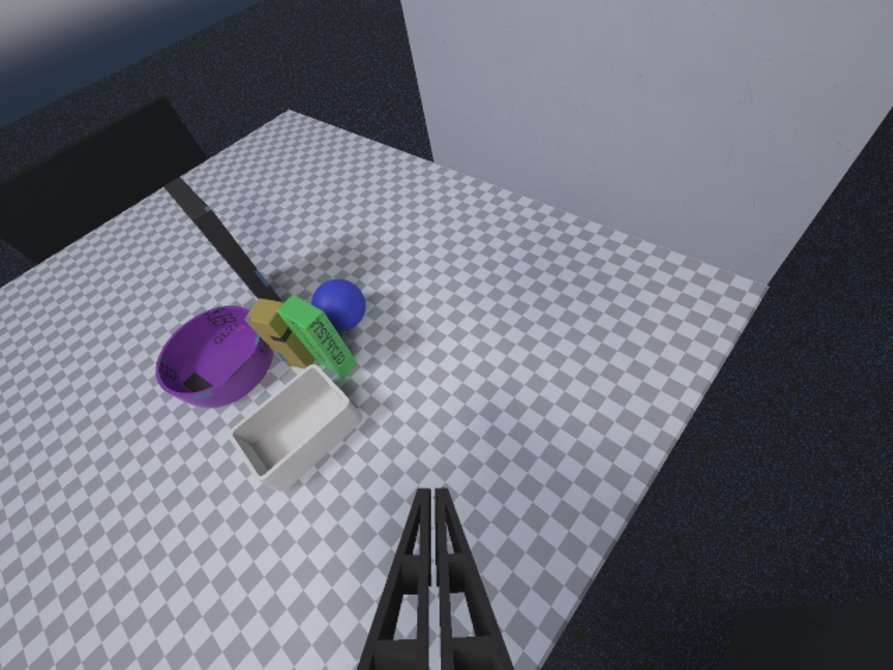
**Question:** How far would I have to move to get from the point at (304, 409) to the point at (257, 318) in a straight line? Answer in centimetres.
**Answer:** 7.4 cm

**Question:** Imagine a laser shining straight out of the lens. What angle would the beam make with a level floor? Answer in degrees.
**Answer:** 54 degrees

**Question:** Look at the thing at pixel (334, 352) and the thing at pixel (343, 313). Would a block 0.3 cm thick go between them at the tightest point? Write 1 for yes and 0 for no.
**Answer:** 1

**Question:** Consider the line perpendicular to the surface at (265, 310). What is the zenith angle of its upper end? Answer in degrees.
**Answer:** 1 degree

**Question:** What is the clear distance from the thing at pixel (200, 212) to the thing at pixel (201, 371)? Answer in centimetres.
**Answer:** 1.1 cm

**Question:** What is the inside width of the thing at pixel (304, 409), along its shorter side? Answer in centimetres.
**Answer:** 4.3 cm

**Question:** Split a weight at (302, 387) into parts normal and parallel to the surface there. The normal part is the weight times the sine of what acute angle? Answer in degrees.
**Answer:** 1 degree

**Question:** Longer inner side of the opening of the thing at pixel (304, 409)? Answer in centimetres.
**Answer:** 6.7 cm

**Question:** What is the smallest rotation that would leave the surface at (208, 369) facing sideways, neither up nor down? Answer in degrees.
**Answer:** 90 degrees

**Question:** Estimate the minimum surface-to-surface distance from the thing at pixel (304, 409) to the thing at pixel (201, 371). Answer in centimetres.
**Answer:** 3.9 cm

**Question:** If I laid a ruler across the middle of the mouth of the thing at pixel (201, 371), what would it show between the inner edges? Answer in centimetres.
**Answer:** 7.9 cm

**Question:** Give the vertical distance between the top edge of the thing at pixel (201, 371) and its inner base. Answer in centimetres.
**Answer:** 2.1 cm

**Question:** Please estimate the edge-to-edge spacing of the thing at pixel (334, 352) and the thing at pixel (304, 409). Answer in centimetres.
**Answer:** 0.8 cm

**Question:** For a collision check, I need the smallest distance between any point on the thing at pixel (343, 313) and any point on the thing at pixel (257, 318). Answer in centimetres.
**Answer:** 1.3 cm

